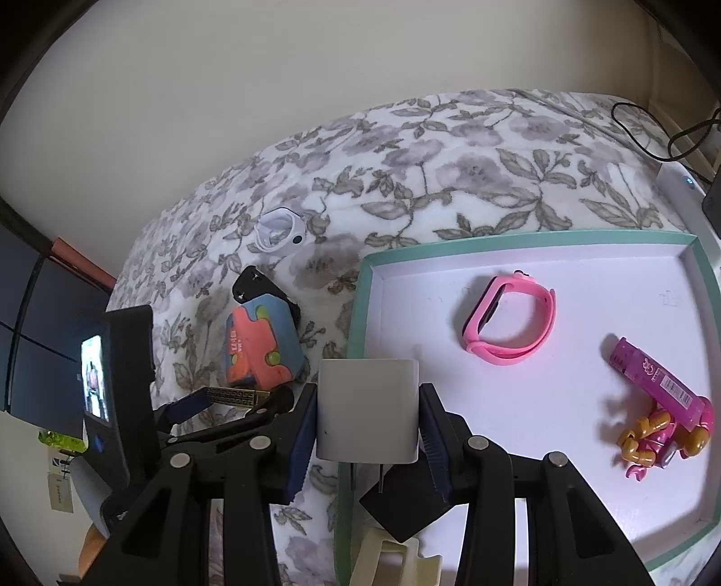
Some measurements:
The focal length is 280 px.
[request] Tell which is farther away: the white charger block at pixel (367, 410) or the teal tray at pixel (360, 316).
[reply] The teal tray is further.
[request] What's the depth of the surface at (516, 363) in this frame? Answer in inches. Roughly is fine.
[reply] The surface at (516, 363) sits about 6 inches away.
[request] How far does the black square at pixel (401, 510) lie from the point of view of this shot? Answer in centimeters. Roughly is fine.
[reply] 12 centimeters or so.
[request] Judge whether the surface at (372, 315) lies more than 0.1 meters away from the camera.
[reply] yes
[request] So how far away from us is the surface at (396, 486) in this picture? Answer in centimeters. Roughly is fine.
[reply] Estimated at 13 centimeters.
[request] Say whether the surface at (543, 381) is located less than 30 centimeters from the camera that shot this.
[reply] yes
